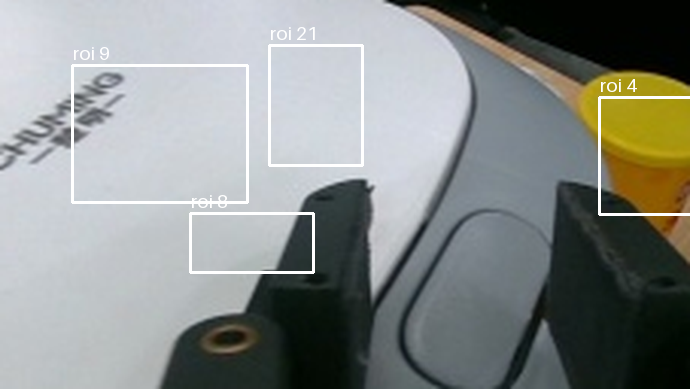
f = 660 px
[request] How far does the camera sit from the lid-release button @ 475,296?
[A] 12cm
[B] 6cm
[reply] A
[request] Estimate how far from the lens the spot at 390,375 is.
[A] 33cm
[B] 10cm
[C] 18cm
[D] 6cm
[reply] B
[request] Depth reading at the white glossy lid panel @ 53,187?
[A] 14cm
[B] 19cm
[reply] A
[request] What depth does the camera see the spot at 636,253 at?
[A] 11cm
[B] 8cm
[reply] B
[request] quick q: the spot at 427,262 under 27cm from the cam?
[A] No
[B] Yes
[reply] B
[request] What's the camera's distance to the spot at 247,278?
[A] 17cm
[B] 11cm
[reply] B
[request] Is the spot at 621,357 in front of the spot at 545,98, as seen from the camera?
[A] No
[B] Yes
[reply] B
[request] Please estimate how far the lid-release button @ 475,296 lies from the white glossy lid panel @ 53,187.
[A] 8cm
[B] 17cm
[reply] A
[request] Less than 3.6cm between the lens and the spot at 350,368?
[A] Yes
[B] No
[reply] B
